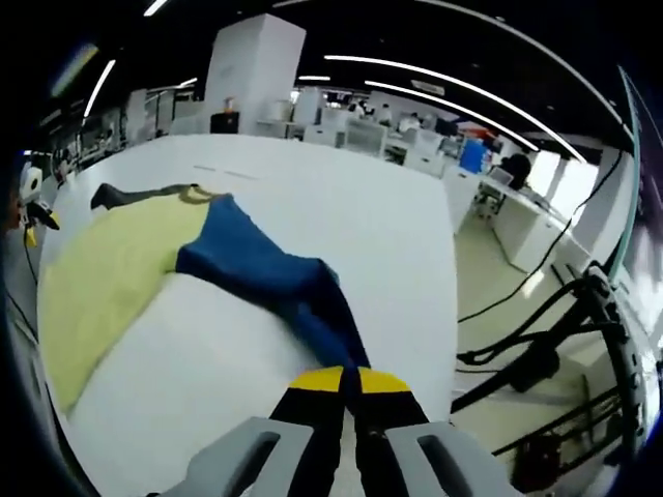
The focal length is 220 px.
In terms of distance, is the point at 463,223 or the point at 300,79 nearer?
the point at 463,223

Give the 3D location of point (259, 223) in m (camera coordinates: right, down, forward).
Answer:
(-0.125, -0.061, 0.316)

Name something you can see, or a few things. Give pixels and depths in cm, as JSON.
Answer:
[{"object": "blue sleeve", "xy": [276, 279], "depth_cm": 20.4}]

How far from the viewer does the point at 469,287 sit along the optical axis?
1.53m

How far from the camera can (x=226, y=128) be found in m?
2.13

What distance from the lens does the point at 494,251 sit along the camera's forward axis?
6.924ft

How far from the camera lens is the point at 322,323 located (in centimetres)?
17.0

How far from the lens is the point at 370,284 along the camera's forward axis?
0.25m

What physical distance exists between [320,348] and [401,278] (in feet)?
0.51

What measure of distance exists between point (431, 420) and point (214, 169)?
0.68 metres

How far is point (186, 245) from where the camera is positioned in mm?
221

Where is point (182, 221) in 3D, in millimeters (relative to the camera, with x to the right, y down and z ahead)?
(-247, -66, 273)

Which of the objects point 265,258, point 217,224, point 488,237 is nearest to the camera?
point 265,258

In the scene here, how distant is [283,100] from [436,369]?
10.225 feet

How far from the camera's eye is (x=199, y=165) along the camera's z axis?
52.2 centimetres

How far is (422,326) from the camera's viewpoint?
0.21 meters

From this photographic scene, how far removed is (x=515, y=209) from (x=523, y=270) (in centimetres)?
76.9

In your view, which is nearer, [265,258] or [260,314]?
[260,314]
